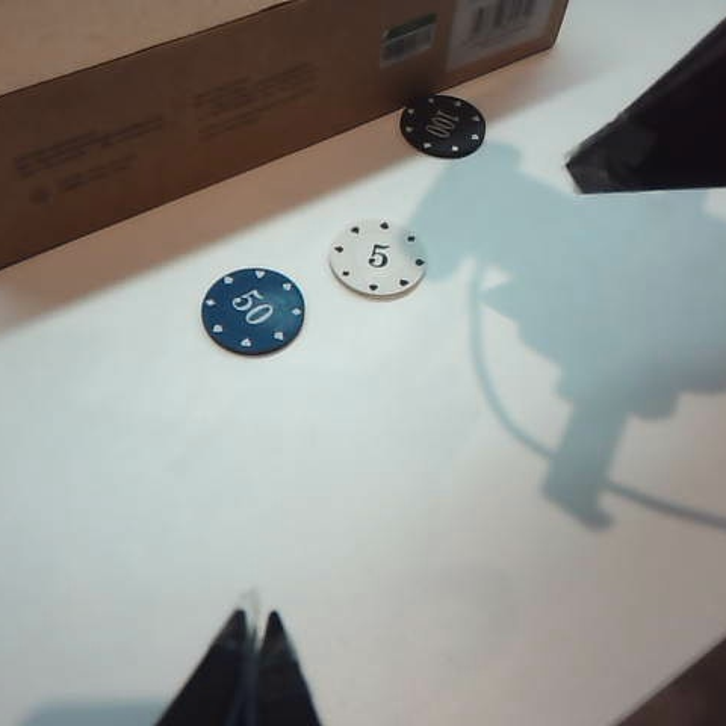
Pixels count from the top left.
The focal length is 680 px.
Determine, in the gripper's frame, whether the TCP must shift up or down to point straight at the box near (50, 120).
up
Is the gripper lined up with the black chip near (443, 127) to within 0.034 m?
no
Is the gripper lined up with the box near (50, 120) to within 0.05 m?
no
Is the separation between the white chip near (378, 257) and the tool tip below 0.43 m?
yes
